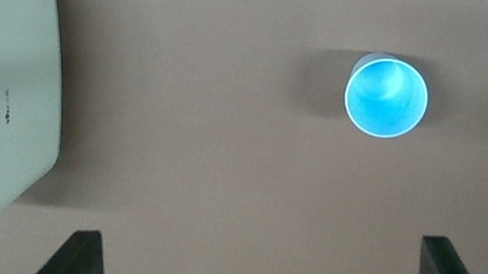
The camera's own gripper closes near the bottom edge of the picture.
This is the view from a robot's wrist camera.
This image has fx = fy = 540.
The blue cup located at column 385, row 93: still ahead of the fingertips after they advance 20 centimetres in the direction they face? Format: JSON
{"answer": true}
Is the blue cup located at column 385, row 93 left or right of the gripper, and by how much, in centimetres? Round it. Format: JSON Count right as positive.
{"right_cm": 11}
